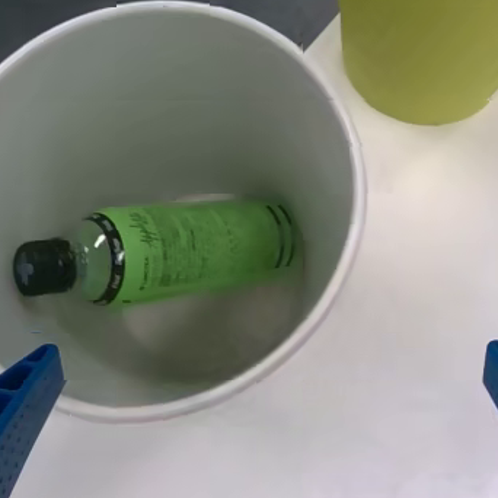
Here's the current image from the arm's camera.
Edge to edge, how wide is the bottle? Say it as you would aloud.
six centimetres
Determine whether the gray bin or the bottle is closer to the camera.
the gray bin
